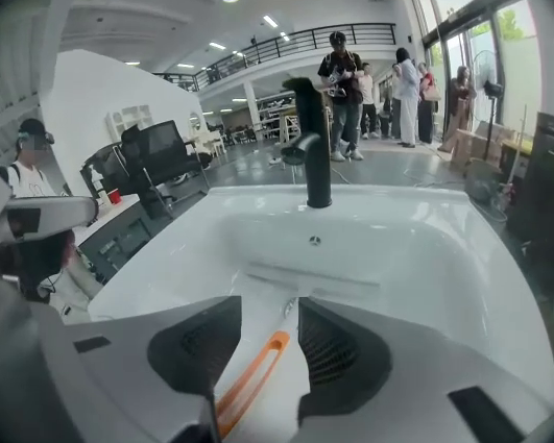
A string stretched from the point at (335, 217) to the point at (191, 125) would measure 527 cm.
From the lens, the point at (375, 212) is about 23 cm away.
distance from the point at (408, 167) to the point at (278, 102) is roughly 518 cm
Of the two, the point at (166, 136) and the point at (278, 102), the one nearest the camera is the point at (166, 136).
